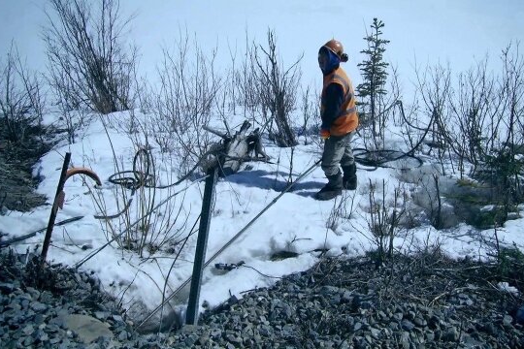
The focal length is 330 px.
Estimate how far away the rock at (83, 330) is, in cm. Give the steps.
Edge pixels: (63, 315), (109, 338)
True span: about 35.9 cm
Span in the image = sqrt((109 - 63)^2 + (338 - 315)^2) = 51 px
Distance from the camera = focal length * true span / span in the image = 330 * 35.9 / 51 = 232.3 cm
